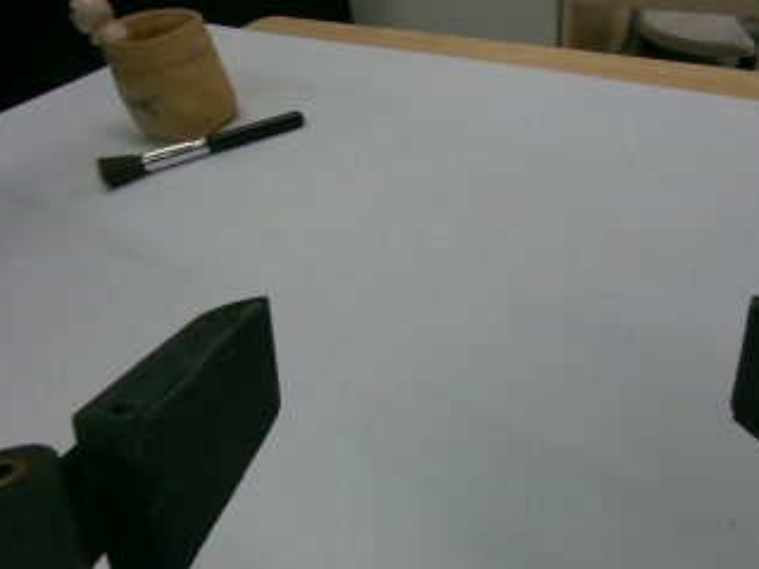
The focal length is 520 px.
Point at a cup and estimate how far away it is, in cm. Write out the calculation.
Position in the image: (174, 84)
Opposite edges: (120, 96), (215, 54)
Apparent size = √((215 - 120)² + (96 - 54)²) = 104 px
Real size ≈ 7.7 cm
Distance from the camera = focal length · real size / apparent size = 520 · 7.7 / 104 = 38.5 cm
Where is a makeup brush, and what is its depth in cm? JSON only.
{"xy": [127, 167], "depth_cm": 36.2}
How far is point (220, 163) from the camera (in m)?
0.373
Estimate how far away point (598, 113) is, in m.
0.368
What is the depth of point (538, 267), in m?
0.262
